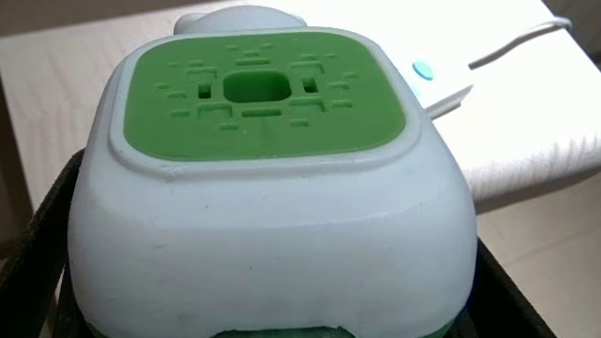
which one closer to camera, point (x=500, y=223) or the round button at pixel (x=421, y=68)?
round button at pixel (x=421, y=68)

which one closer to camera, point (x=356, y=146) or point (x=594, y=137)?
point (x=356, y=146)

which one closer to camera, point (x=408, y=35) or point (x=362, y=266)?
point (x=362, y=266)

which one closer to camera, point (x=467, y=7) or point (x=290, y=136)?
point (x=290, y=136)

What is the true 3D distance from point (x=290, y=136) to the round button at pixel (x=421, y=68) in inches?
14.9

